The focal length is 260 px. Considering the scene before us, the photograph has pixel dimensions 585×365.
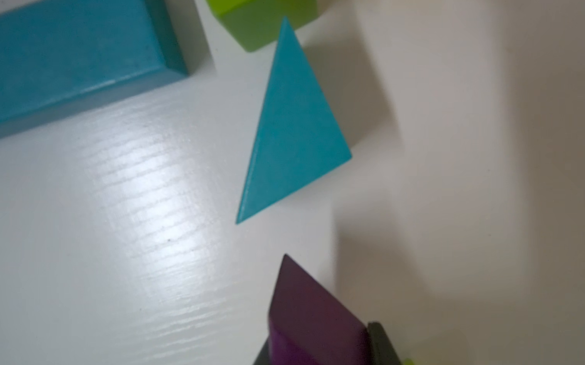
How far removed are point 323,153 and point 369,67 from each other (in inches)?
1.69

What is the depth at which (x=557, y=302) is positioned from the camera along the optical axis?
10.5 cm

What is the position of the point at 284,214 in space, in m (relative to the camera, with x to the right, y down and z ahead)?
(-0.003, 0.013, 0.111)

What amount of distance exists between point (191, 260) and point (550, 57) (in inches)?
6.56

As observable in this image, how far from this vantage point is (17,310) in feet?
0.43

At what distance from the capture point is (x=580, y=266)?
10.2 cm

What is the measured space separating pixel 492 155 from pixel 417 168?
0.102 feet

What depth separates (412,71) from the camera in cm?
9.7

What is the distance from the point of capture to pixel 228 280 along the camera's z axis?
0.12 meters

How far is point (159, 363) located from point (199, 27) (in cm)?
13.9

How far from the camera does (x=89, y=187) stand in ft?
0.39

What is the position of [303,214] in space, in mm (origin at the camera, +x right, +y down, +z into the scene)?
(6, 13, 111)

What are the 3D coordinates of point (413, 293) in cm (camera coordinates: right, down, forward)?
(5.6, 4.8, 11.2)

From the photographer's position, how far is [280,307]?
7.2 centimetres

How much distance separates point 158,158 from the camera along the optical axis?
0.369ft

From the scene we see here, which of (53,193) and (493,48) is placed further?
(53,193)

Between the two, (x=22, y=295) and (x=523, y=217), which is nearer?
(x=523, y=217)

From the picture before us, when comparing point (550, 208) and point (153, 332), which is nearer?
point (550, 208)

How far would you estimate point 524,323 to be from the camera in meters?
0.11

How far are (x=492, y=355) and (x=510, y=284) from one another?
0.04m

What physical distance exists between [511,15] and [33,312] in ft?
0.76
